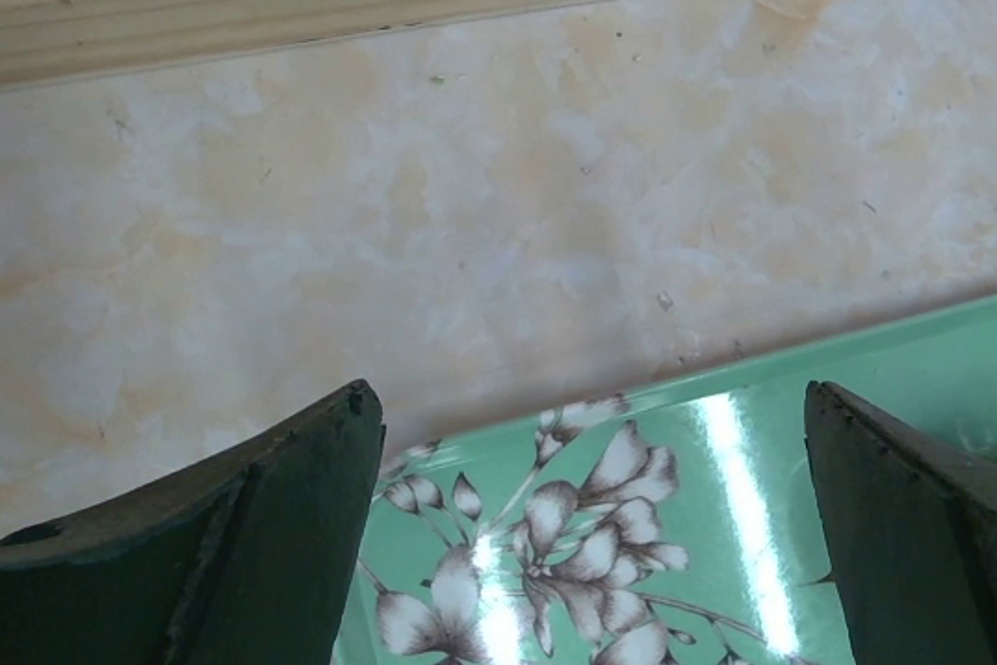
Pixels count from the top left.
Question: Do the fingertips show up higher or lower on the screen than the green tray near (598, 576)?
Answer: higher

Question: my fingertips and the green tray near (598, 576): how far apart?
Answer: 0.154 metres

